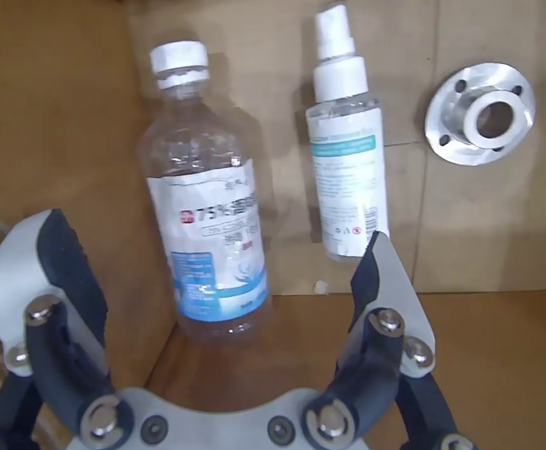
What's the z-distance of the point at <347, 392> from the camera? 6.9 cm
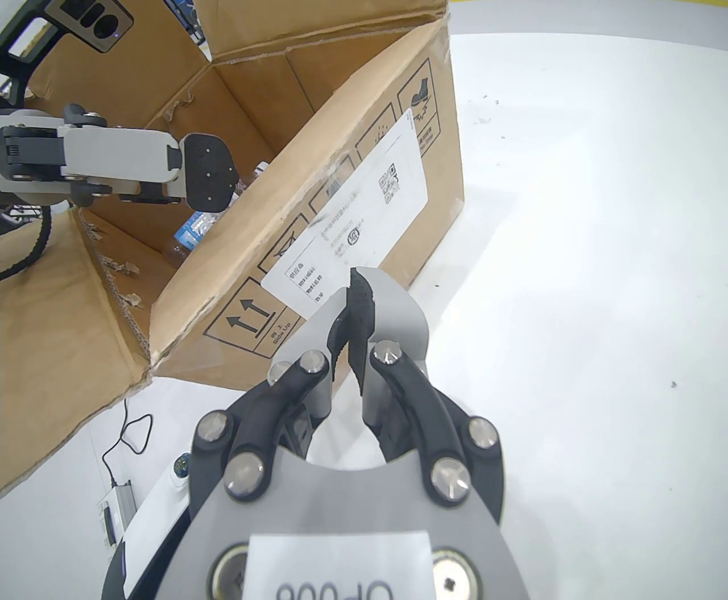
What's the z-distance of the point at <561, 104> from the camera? 27.5 cm
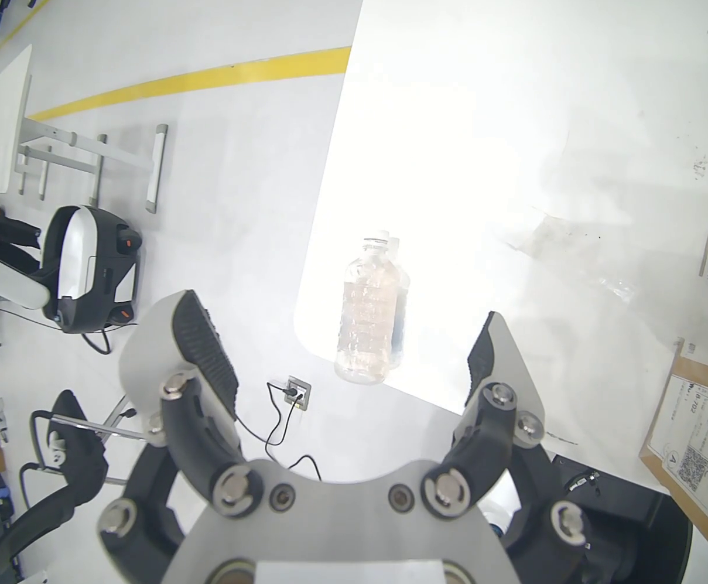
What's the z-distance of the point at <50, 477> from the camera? 215.7 cm
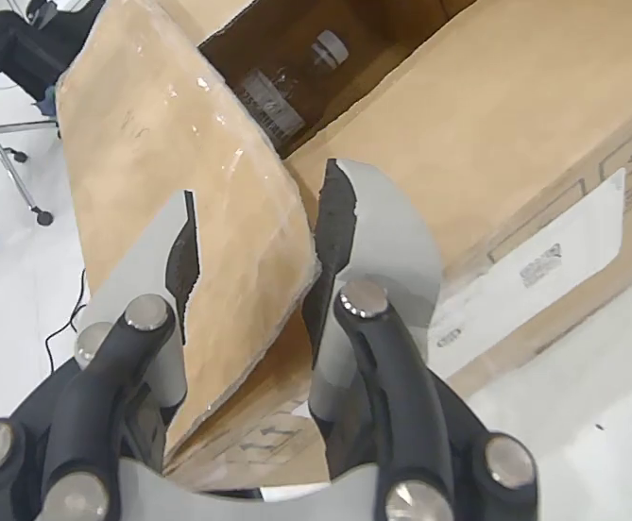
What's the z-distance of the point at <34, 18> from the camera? 177.6 cm
